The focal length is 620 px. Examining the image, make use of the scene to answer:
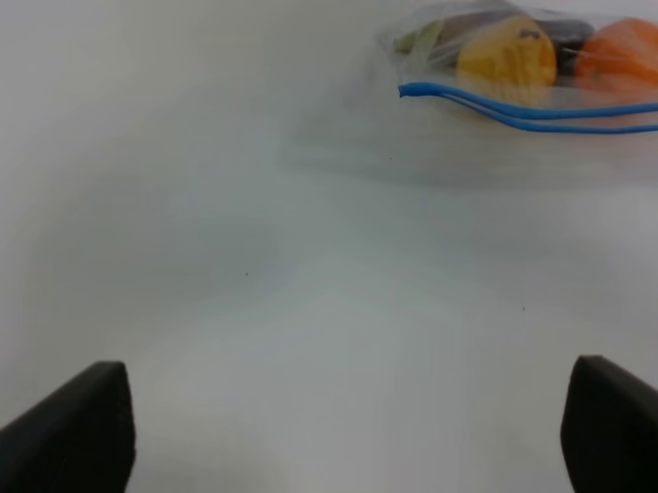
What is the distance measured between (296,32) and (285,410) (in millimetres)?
383

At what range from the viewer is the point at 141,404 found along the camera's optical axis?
38.4 centimetres

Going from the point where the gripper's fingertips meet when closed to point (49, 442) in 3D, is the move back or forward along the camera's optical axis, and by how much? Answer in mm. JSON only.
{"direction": "back", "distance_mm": 32}

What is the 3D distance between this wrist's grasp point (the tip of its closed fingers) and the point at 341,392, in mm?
278

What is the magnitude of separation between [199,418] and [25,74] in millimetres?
362

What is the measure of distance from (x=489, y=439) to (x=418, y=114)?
0.29m

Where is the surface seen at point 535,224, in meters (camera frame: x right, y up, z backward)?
(0.155, 0.020, -0.485)

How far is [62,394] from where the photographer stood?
106 millimetres

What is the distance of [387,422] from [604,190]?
0.893 feet

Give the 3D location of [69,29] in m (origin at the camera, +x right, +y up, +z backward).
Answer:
(-0.250, 0.208, -0.592)

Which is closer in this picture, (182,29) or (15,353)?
(15,353)

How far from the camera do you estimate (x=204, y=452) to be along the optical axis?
1.210 ft

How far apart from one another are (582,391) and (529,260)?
1.193 feet

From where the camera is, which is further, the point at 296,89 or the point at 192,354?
the point at 296,89

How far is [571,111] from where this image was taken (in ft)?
1.62

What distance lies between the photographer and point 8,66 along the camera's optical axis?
0.56m

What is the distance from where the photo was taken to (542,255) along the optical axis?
46.8 centimetres

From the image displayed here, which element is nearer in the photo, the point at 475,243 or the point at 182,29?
the point at 475,243

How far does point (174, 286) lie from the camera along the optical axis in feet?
1.43

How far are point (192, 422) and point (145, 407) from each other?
1.23 inches

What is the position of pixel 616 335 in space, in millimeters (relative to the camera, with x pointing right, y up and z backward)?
(193, -58, -431)

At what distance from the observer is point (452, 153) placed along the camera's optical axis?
0.52 m

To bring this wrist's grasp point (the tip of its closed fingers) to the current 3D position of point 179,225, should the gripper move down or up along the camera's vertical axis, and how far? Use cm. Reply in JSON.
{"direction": "up", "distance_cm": 4.9}

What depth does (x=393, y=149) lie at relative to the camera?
524 mm

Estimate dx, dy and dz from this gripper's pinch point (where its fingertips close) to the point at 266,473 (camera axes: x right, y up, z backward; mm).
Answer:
(-43, -99, -239)
